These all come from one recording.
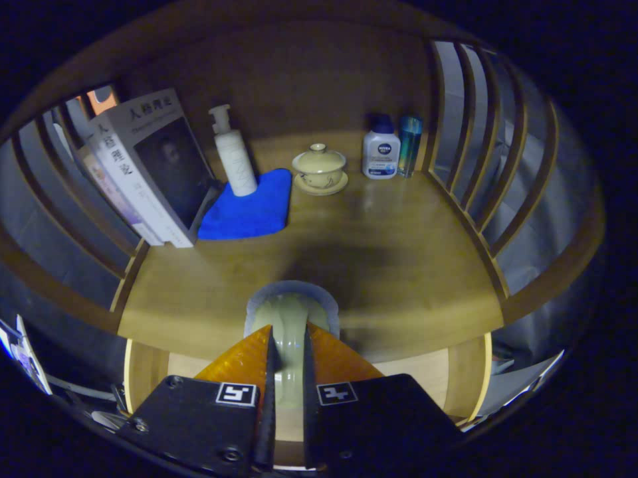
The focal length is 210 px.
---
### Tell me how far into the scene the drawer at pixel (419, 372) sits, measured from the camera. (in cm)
The estimated depth of the drawer at pixel (419, 372) from the camera is 23.8 centimetres.

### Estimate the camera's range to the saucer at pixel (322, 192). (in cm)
The distance between the lens and the saucer at pixel (322, 192) is 31.5 centimetres.

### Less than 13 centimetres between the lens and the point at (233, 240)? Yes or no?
No.

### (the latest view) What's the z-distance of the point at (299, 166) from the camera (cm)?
From the lens, the point at (299, 166) is about 29.7 centimetres away.

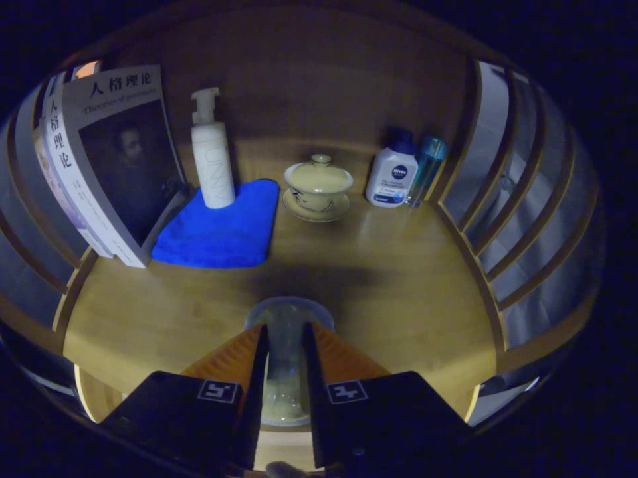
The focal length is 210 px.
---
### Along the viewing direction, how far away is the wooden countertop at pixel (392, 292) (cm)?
The camera's distance to the wooden countertop at pixel (392, 292) comes out to 20.1 centimetres.

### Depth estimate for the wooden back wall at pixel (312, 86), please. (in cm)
The depth of the wooden back wall at pixel (312, 86) is 18.2 centimetres.

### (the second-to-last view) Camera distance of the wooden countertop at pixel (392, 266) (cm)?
In camera coordinates, the wooden countertop at pixel (392, 266) has a depth of 24.0 centimetres.

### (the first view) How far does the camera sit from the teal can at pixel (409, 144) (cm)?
The scene depth at the teal can at pixel (409, 144) is 30.4 centimetres.

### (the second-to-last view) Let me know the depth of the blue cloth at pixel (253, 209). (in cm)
Looking through the camera, the blue cloth at pixel (253, 209) is about 30.0 centimetres away.

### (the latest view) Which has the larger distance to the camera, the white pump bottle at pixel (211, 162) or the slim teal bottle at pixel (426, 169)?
Given the white pump bottle at pixel (211, 162) and the slim teal bottle at pixel (426, 169), the farther one from the lens is the slim teal bottle.

